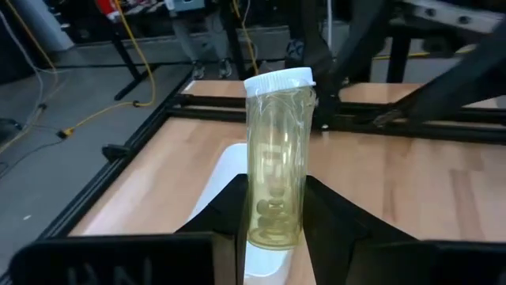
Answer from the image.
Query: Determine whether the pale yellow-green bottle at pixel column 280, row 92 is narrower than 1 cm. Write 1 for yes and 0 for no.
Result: 0
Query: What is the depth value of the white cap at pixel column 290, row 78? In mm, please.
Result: I'd estimate 92 mm.
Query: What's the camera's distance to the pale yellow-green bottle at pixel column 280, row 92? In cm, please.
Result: 9.3 cm.
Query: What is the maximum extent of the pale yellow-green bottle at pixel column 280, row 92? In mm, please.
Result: 66 mm end to end.
